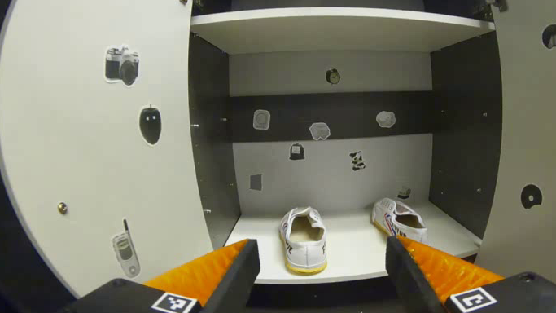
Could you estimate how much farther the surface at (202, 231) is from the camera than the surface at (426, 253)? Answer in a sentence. Taking the surface at (426, 253) as the reference, the surface at (202, 231) is farther away by 0.248 m.
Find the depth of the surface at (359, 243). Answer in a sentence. The surface at (359, 243) is at a depth of 0.471 m.
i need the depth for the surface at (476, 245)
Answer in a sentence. Seen from the camera, the surface at (476, 245) lies at a depth of 0.359 m.
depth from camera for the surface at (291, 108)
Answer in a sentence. The z-distance from the camera to the surface at (291, 108) is 0.593 m.
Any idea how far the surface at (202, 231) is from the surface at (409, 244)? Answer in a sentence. From the surface at (202, 231) to the surface at (409, 244) it is 0.305 m.
